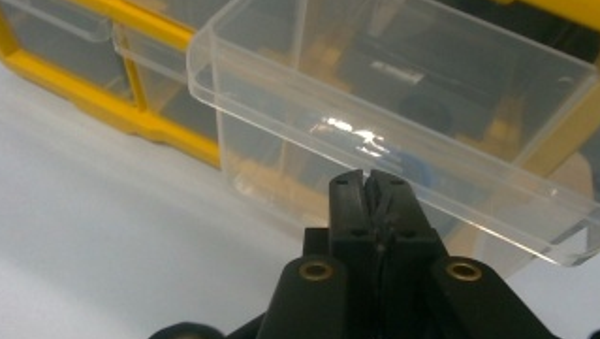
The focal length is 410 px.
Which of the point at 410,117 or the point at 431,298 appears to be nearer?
the point at 431,298

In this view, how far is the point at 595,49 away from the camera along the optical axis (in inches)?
5.90

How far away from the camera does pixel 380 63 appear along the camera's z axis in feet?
0.635

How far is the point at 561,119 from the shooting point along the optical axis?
0.164 meters

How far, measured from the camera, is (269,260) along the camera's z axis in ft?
0.952

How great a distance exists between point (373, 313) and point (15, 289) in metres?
0.267

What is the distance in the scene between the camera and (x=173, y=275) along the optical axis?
27.7 centimetres

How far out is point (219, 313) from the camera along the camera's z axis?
10.47 inches

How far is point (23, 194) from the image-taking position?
0.983 feet

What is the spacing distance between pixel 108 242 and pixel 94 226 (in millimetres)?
16

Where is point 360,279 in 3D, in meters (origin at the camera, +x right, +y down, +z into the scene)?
(0.012, 0.022, 0.080)

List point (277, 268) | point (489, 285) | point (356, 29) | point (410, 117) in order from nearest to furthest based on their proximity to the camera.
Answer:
1. point (489, 285)
2. point (356, 29)
3. point (410, 117)
4. point (277, 268)

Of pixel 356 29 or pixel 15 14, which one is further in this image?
pixel 15 14

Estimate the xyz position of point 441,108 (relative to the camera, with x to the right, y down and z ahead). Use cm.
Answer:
(6.9, -3.0, 19.6)

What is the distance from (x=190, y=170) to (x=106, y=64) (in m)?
0.095

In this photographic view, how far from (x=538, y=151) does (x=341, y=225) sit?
13.6 centimetres

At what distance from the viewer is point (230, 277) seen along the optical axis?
0.280 metres

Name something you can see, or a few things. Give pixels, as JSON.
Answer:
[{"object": "clear plastic drawer", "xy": [416, 100]}]
